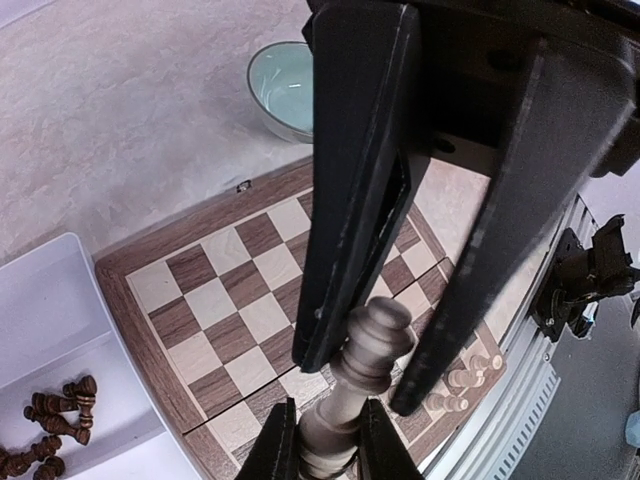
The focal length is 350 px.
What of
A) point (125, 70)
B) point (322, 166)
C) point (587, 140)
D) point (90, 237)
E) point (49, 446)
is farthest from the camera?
point (125, 70)

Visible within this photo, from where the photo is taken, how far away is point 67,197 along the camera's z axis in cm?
25.6

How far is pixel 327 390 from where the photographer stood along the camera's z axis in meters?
0.260

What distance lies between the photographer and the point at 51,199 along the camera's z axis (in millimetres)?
250

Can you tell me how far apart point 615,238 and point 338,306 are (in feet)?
1.543

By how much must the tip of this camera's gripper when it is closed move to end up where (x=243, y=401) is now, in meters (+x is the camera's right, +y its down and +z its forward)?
(-0.058, 0.067, 0.142)

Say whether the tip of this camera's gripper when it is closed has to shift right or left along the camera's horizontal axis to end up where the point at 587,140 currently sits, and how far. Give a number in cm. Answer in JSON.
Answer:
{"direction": "right", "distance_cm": 4.0}

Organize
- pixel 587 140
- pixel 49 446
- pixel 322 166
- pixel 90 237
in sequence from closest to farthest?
1. pixel 587 140
2. pixel 322 166
3. pixel 49 446
4. pixel 90 237

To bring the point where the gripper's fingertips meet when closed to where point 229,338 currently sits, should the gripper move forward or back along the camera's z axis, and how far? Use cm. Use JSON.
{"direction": "forward", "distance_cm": 15.4}

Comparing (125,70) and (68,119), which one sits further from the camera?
(125,70)

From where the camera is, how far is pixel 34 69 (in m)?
0.273

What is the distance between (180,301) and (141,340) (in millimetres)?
42

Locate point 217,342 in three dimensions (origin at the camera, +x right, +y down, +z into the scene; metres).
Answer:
(-0.076, 0.075, 0.244)

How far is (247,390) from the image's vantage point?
0.240m

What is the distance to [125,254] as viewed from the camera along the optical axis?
240 millimetres

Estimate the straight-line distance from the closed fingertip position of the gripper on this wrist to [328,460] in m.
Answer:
0.017

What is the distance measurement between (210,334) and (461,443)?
277mm

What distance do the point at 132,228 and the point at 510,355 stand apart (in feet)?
1.390

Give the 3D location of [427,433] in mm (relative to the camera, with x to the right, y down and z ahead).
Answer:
(95, 173, 275)

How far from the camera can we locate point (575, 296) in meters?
0.398

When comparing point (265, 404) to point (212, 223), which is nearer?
point (265, 404)

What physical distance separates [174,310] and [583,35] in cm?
26.6

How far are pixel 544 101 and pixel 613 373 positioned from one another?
66.3cm

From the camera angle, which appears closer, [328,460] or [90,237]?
[328,460]

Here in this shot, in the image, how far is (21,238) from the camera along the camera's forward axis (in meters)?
0.230

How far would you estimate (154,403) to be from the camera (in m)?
0.207

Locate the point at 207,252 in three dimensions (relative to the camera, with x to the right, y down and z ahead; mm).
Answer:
(-88, 9, 263)
